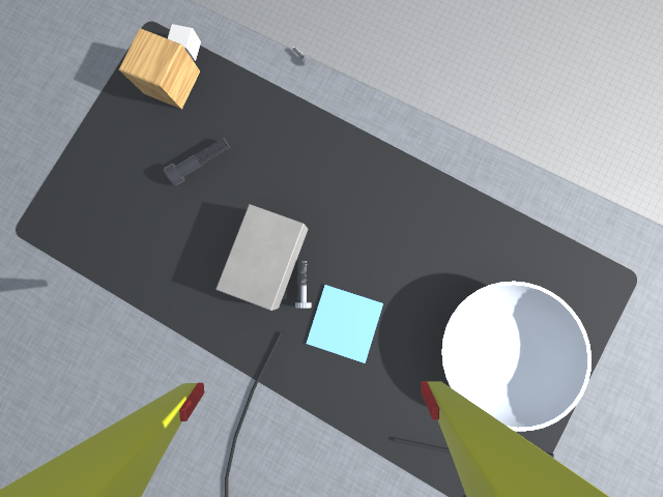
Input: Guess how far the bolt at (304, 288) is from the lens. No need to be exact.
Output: The bolt at (304, 288) lies at roughly 324 mm from the camera.
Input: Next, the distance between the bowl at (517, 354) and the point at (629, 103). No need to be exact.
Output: The vector from the bowl at (517, 354) to the point at (629, 103) has a length of 1434 mm.
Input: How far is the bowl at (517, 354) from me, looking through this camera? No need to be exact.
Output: In this image, the depth of the bowl at (517, 354) is roughly 317 mm.
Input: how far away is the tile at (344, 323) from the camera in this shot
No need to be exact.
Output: The tile at (344, 323) has a depth from the camera of 327 mm.
